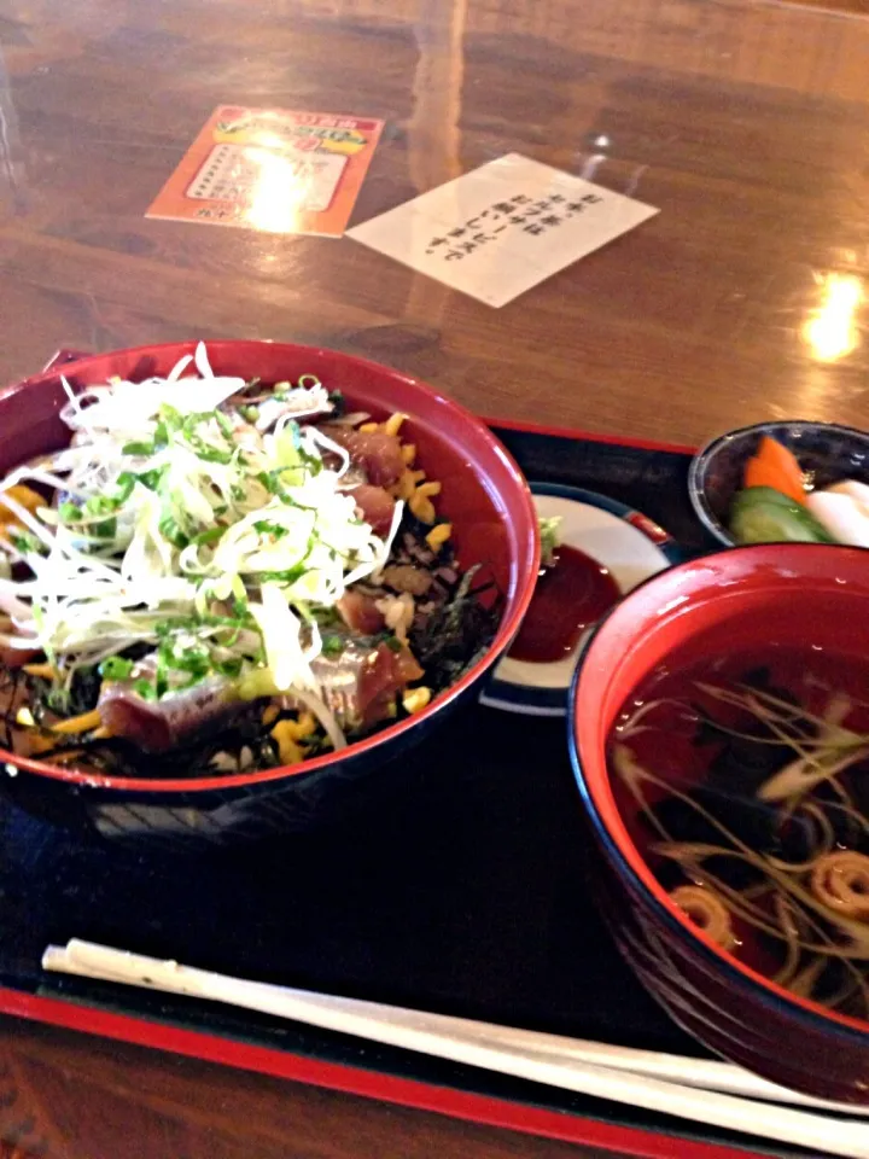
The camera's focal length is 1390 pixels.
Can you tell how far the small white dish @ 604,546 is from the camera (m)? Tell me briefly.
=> Maybe 0.464 meters.
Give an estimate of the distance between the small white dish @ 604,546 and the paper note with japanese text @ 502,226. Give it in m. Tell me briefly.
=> About 0.221 meters.
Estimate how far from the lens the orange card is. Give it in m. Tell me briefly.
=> 0.659 meters, roughly.
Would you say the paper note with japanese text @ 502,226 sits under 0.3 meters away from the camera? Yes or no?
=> No.
